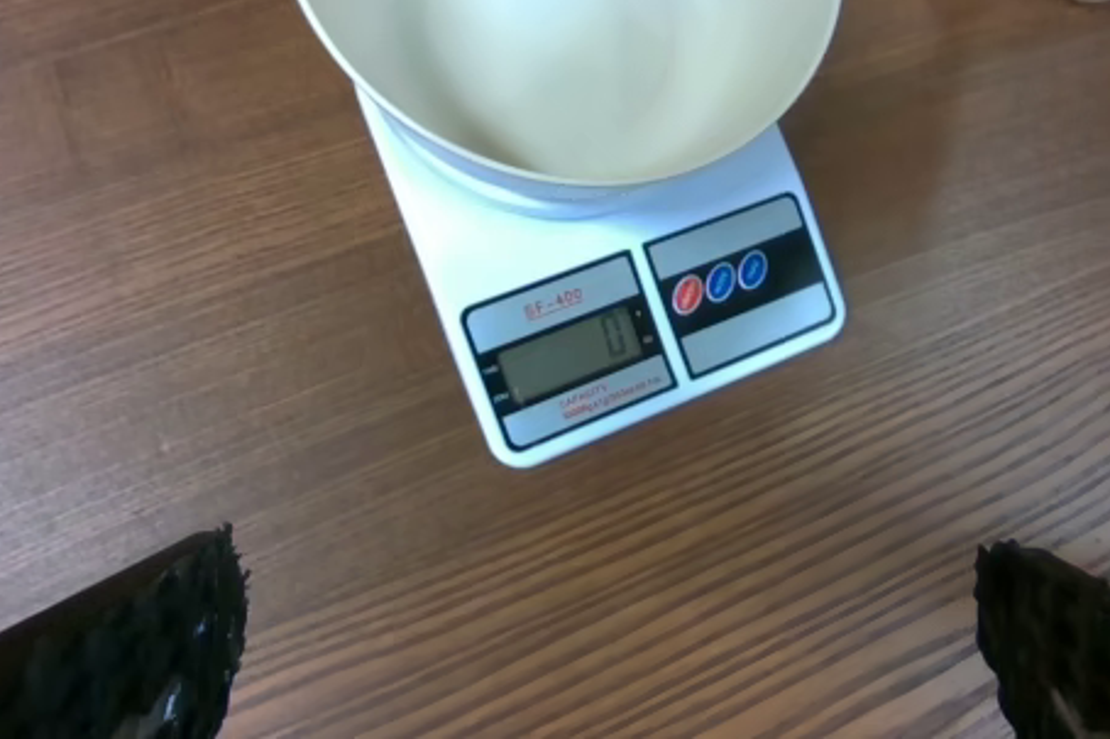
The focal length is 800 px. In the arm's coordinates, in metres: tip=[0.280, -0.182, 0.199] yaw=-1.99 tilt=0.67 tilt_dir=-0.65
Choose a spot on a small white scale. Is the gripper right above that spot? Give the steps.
Small white scale: at (619, 309)
Where the gripper would land: (522, 495)
Offset right in the image ≈ 0.033 m
Offset up in the image ≈ 0.069 m
Image right, in the arm's axes = (cos(yaw), sin(yaw)) = (cos(-1.99), sin(-1.99)) = (-0.407, -0.913)
Image up, in the arm's axes = (-sin(yaw), cos(yaw)) = (0.913, -0.407)
Move = offset right * image right + offset up * image up = 0.033 * (-0.407, -0.913) + 0.069 * (0.913, -0.407) = (0.050, -0.058) m
Target = tip + move = (0.280, -0.182) + (0.050, -0.058) = (0.330, -0.240) m
Distance to move = sqrt(0.050^2 + (-0.058)^2) = 0.077 m
Lined up (within 0.02 m)? 0.077 >= 0.02, so no
